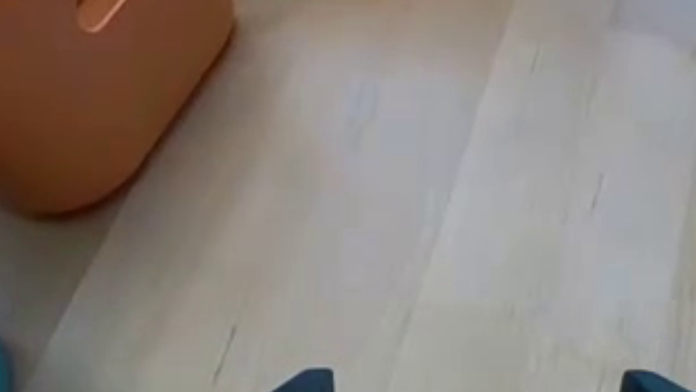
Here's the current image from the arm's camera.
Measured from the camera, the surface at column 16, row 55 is 0.25 m away.
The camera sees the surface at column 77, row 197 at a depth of 0.31 m.
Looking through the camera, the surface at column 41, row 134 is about 0.28 m away.
